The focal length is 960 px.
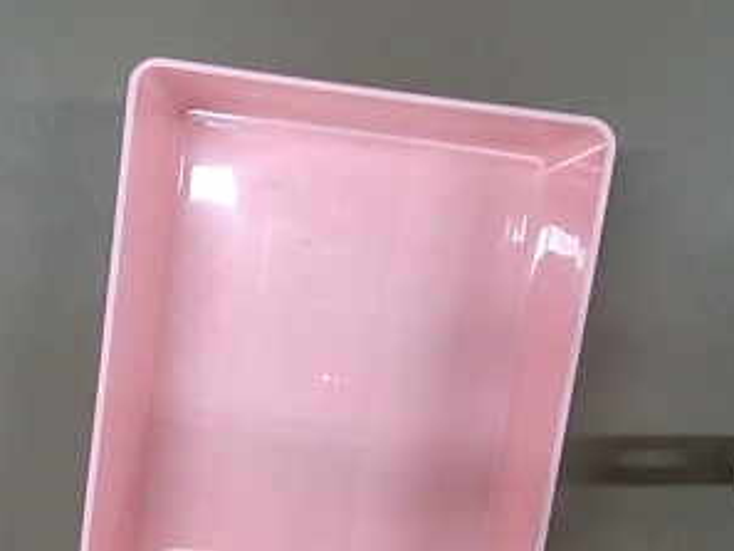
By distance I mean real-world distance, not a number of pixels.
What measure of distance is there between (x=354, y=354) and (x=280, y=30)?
0.640ft

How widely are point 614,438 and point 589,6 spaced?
259mm

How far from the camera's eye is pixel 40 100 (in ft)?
1.864

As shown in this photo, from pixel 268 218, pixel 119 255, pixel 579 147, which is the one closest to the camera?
pixel 119 255

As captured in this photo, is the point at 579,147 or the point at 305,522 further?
the point at 305,522

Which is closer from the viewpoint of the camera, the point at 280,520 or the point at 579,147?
the point at 579,147

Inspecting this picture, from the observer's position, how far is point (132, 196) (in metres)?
0.483

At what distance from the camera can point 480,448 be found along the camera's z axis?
1.930 ft

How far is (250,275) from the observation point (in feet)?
1.892

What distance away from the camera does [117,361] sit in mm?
493

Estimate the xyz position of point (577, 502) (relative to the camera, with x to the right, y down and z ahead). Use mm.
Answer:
(132, 143, 597)

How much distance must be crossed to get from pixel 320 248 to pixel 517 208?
0.120 m

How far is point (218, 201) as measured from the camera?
57.4 cm

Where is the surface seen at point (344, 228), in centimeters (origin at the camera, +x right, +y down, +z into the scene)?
(-1.4, -2.7, 57.9)

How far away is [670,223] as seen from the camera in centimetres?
59.4

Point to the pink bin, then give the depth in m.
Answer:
[327,399], 0.583 m

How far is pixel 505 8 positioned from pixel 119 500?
1.189 feet

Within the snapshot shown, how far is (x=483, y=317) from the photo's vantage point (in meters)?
0.586
